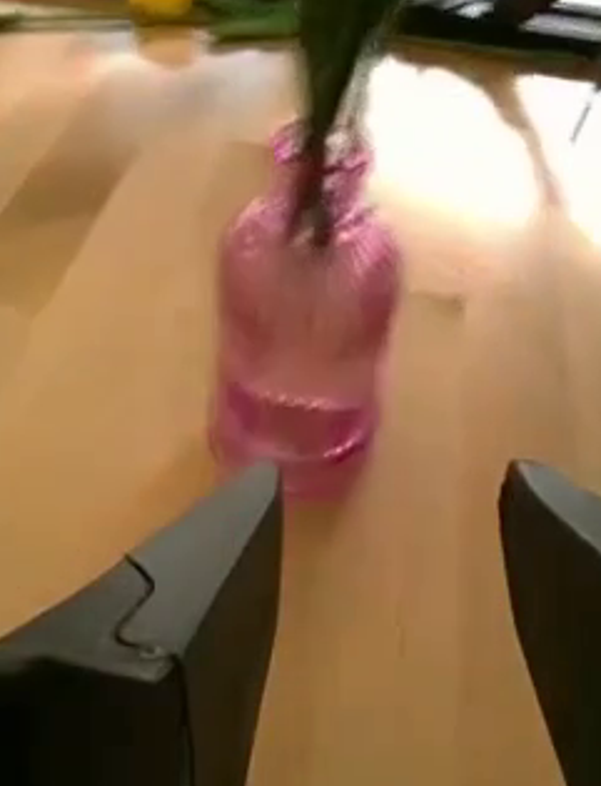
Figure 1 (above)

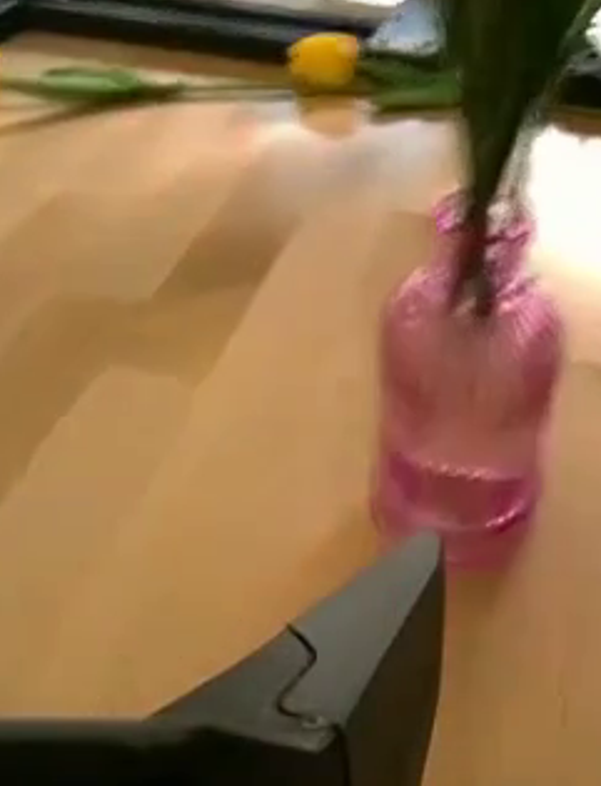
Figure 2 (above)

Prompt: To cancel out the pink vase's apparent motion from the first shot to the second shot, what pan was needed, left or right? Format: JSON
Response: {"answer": "right"}

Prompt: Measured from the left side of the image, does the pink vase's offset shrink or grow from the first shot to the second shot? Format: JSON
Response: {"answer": "grow"}

